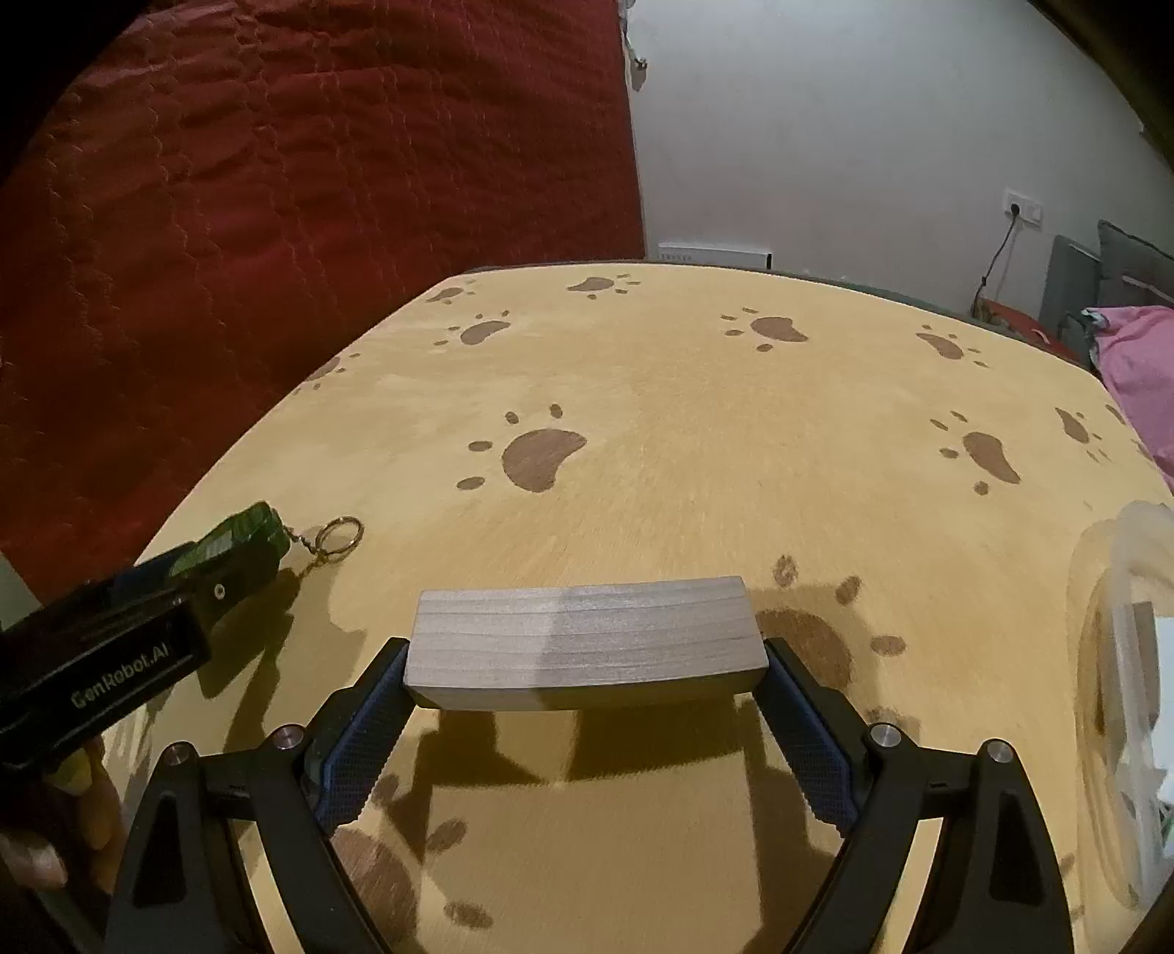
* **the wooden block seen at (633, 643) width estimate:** 3.1 cm
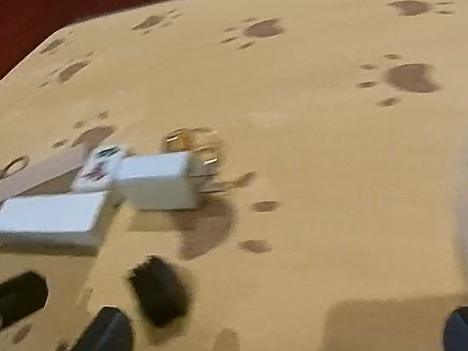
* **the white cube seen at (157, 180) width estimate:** 3.1 cm
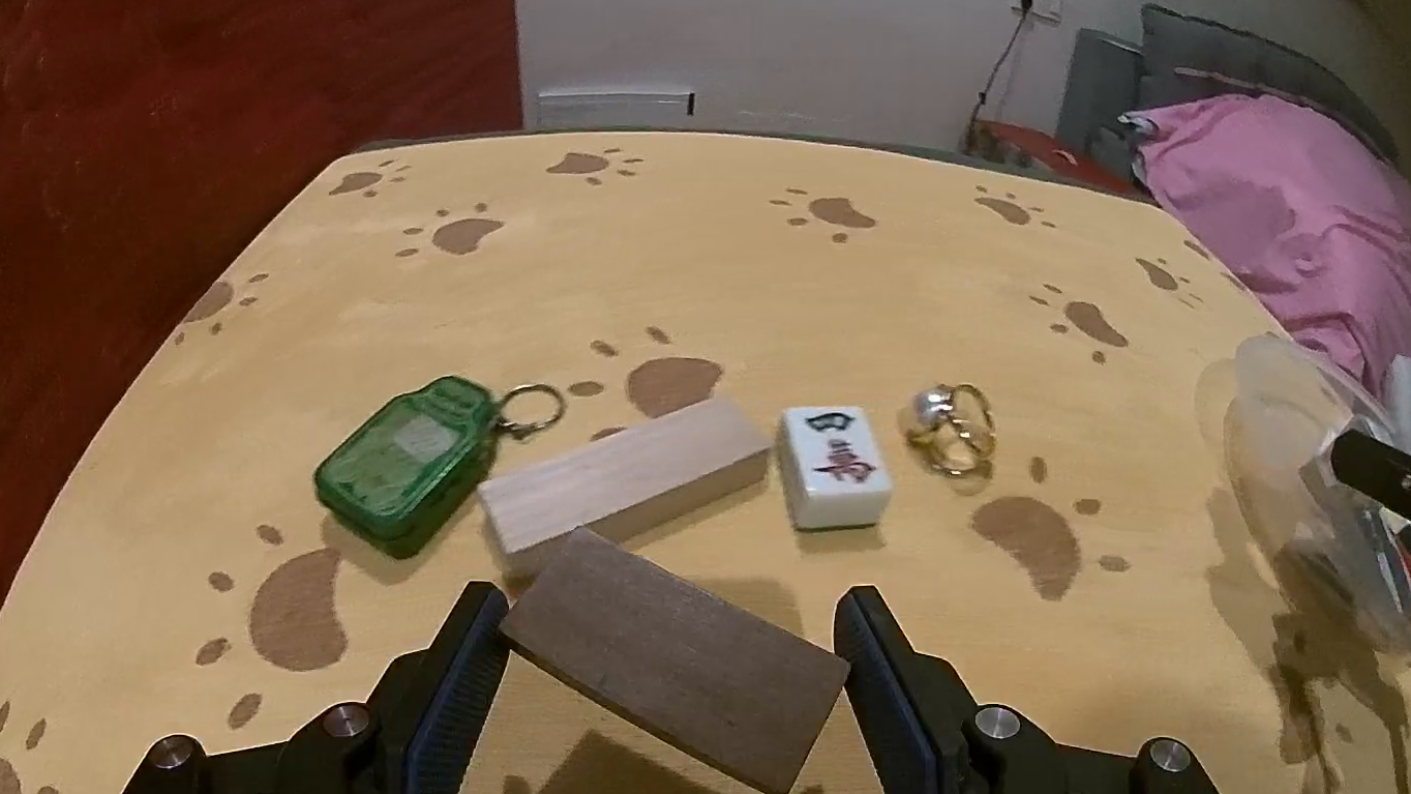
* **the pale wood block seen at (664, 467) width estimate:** 3.2 cm
